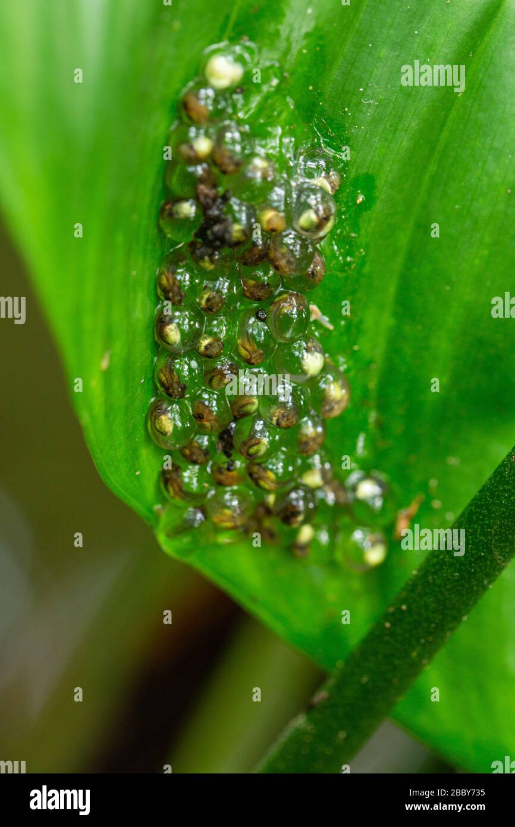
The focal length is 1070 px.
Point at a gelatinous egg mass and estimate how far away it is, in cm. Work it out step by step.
Pixel: (254, 329)
Edges: (222, 44), (283, 553)
Size in the image = √((283 − 222)² + (553 − 44)²) = 513 px
Physical size ≈ 4.6 cm
Distance = focal length × physical size ÷ size in the image = 1070 × 4.6 ÷ 513 = 9.6 cm
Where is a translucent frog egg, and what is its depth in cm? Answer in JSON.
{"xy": [254, 337], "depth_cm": 9.7}
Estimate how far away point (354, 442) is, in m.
0.110
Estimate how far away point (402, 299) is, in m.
0.103
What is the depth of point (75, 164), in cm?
8.4
